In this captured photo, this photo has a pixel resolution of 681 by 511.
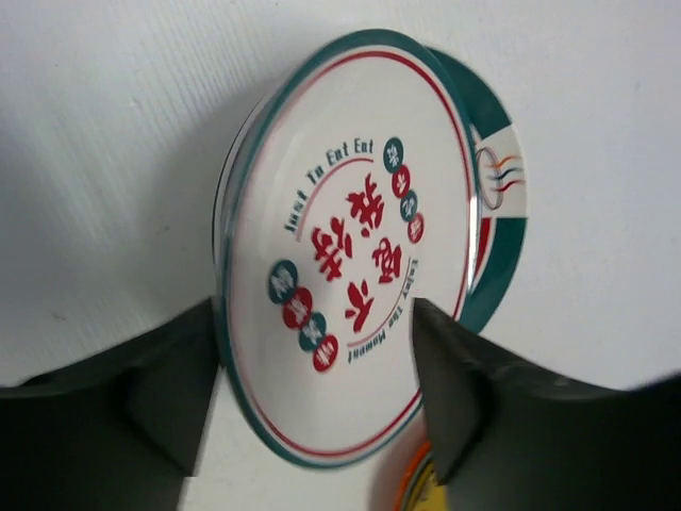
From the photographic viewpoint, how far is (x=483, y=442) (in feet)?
0.251

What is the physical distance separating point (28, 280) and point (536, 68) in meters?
0.329

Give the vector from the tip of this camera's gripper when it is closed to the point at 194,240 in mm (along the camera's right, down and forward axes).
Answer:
(-66, -27, 66)

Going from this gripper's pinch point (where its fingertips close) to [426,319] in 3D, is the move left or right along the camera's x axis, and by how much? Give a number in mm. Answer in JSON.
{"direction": "right", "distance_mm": 33}

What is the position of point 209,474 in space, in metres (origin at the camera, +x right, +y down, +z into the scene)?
(-0.074, 0.128, 0.248)

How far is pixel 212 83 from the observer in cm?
20.3

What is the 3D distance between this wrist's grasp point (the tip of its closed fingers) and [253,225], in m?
0.037

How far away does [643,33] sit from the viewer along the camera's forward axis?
32.3 cm

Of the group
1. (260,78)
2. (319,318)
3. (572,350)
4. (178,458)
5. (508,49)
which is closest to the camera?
(178,458)

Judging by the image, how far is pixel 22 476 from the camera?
57 millimetres

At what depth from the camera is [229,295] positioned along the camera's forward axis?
5.74 inches

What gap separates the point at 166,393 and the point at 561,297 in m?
0.342

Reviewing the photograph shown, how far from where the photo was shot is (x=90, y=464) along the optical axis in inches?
2.70

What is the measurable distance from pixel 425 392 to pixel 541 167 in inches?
9.72

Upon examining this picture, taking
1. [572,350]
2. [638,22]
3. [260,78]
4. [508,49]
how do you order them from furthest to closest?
1. [572,350]
2. [638,22]
3. [508,49]
4. [260,78]

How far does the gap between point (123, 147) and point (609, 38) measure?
0.345 m

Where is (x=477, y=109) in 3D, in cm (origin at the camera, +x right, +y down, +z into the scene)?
(8.6, -8.9, 24.6)

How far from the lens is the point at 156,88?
19.4cm

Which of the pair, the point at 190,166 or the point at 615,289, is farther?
the point at 615,289

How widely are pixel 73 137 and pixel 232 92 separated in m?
0.075

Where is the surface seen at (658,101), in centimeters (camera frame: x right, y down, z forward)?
(27.5, -13.3, 34.8)

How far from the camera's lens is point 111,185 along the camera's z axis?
7.67 inches

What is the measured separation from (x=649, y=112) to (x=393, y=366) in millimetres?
318

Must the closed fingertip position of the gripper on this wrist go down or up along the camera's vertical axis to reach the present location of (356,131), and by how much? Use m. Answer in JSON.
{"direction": "up", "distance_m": 0.072}

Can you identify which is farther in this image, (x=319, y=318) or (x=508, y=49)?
(x=508, y=49)

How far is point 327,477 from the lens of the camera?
28.5cm

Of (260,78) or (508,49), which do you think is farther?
(508,49)
